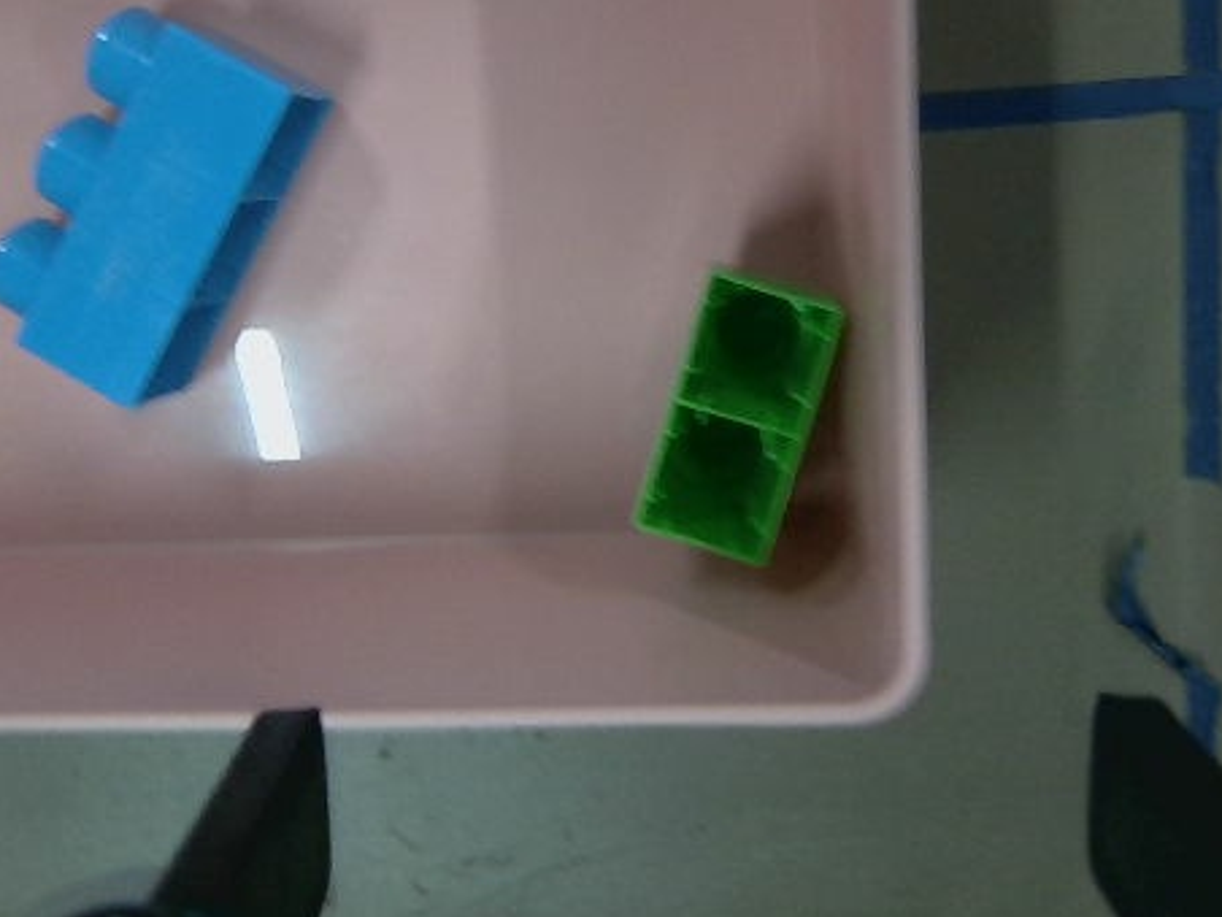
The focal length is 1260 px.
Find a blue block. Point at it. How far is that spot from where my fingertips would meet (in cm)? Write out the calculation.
Where the fingertips would meet: pixel (700, 731), depth ≈ 16.0 cm
Blue block: pixel (174, 185), depth ≈ 32.0 cm
Forward = object depth - fingertip depth = 32.0 - 16.0 = 16.0 cm
Right of the fingertips ≈ -12.2 cm
Down from the fingertips ≈ -8.1 cm
Total distance = √(forward² + right² + down²) = √(16.0² + (-12.2)² + (-8.1)²) = 21.7 cm
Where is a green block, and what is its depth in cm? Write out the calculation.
Pixel: (761, 353)
Edge pixels: (700, 545), (782, 287)
Apparent size = √((782 - 700)² + (545 - 287)²) = 271 px
Actual size ≈ 6.5 cm
Distance from the camera = focal length · actual size / apparent size = 1260 · 6.5 / 271 = 30.2 cm
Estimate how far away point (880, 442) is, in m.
0.268
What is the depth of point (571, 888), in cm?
36.3
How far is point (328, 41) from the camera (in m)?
0.347
